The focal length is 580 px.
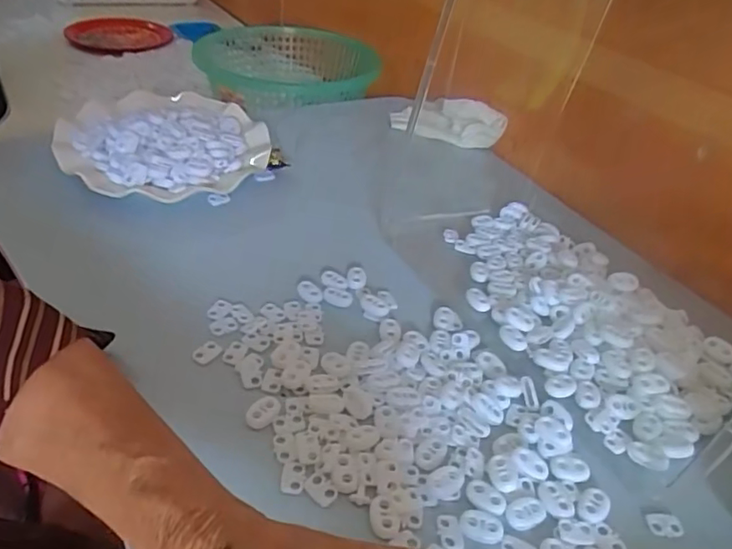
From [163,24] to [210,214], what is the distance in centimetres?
78.5

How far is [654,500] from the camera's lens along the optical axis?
1.048ft

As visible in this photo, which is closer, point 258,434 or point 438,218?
point 258,434

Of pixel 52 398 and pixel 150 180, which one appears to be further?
pixel 150 180

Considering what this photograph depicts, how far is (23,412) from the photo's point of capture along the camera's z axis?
0.25m

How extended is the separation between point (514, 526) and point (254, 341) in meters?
0.19

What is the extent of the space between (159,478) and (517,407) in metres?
0.22

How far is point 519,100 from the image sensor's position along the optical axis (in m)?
0.75

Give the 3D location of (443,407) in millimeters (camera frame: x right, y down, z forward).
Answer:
(47, 81, 352)

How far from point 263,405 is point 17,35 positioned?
1.00m

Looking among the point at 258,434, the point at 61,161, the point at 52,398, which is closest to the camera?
the point at 52,398

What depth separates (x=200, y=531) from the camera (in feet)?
0.67

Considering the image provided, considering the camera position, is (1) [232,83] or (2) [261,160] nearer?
(2) [261,160]

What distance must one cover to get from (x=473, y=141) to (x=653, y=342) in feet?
1.09

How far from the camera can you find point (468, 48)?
0.64 m

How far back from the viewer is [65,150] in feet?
1.66

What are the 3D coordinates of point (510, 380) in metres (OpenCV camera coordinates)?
(0.094, 0.069, 0.375)

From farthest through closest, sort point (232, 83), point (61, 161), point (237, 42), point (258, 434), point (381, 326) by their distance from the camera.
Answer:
1. point (237, 42)
2. point (232, 83)
3. point (61, 161)
4. point (381, 326)
5. point (258, 434)

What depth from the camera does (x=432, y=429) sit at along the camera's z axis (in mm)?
340

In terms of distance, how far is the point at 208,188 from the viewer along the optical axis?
497mm

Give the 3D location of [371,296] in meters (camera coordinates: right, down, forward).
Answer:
(0.004, 0.017, 0.430)

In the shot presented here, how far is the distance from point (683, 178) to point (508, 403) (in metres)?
0.27

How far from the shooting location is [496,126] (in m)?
0.63
